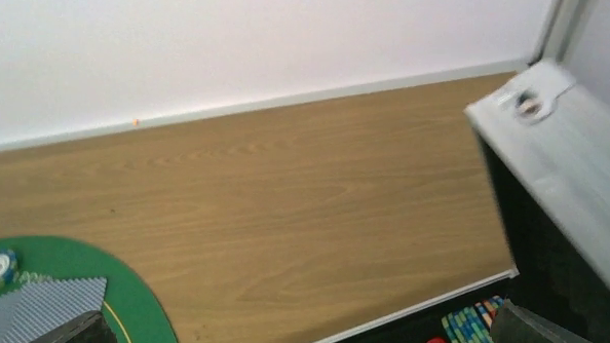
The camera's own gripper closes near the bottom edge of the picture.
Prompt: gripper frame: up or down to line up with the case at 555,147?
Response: up

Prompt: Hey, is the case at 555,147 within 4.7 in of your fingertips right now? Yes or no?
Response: yes

